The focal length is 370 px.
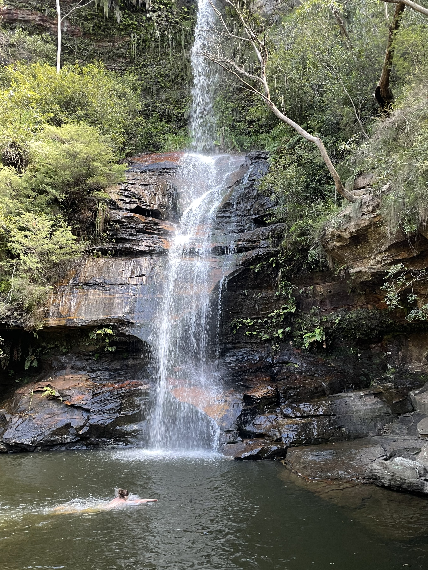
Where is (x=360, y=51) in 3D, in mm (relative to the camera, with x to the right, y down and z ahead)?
(4465, -7137, 11190)

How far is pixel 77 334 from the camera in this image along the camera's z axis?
11.2m

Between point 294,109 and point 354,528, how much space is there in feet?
41.4

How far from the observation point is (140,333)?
1074 cm

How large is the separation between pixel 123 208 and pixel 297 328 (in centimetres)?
716

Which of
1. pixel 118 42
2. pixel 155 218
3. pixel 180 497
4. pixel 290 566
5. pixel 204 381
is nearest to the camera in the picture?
pixel 290 566

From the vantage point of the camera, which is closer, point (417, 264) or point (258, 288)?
point (417, 264)

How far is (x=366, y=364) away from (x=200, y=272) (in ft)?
18.4

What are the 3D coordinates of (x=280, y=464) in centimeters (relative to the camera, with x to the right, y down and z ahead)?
(137, 372, 758)

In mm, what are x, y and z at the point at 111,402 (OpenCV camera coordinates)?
(-2768, 3175, 9892)

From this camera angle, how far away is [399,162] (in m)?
7.03

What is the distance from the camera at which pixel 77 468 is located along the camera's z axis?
7679 millimetres

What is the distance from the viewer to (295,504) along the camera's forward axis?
5.72 m

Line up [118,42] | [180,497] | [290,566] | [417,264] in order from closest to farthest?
[290,566]
[180,497]
[417,264]
[118,42]

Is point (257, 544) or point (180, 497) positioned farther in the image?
point (180, 497)

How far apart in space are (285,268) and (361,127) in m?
4.42

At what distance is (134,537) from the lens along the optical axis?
490 cm

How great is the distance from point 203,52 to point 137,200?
518 cm

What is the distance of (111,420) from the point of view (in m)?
9.61

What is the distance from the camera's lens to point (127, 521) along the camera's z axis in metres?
5.30

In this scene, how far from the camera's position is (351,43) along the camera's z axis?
12.1 metres

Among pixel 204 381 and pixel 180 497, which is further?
pixel 204 381

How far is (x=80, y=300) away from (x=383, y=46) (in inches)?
464
